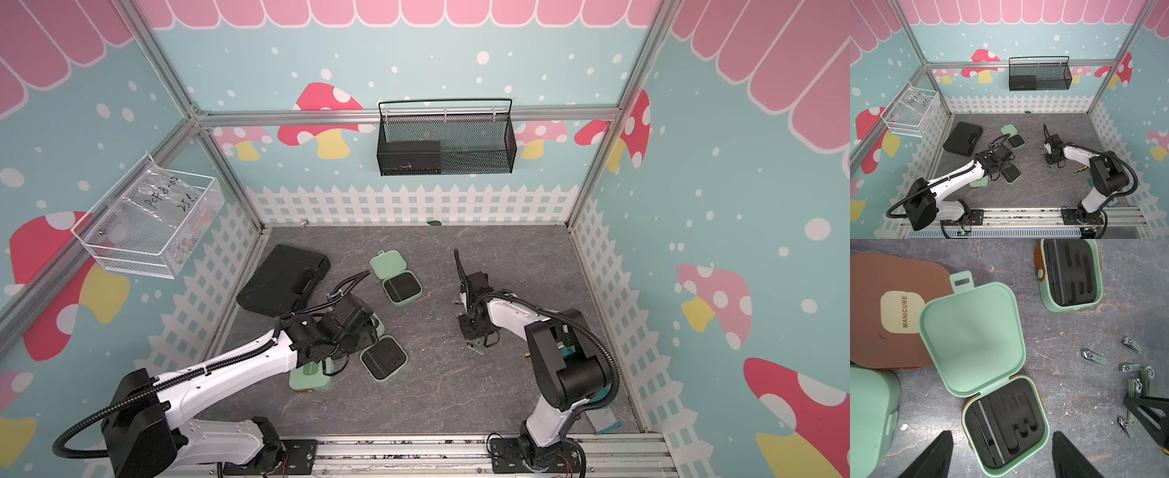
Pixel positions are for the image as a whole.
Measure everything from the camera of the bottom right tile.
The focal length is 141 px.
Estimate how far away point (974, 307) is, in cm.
14.6
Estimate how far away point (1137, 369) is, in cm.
27.9
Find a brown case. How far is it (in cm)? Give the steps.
Pixel: (869, 287)
Edges: (883, 368), (899, 257)
Apparent size = √((899 - 883)² + (368 - 257)²) = 112 px
Physical size ≈ 10.6 cm
Distance from the camera = focal length · physical size / apparent size = 141 · 10.6 / 112 = 13.3 cm
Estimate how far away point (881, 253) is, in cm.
16.0
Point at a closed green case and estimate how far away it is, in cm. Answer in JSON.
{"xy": [854, 390], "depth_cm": 13.2}
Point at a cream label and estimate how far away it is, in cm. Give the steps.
Pixel: (902, 312)
Edges: (900, 333), (903, 291)
Apparent size = √((903 - 900)² + (333 - 291)²) = 42 px
Physical size ≈ 4.0 cm
Distance from the camera = focal length · physical size / apparent size = 141 · 4.0 / 42 = 13.4 cm
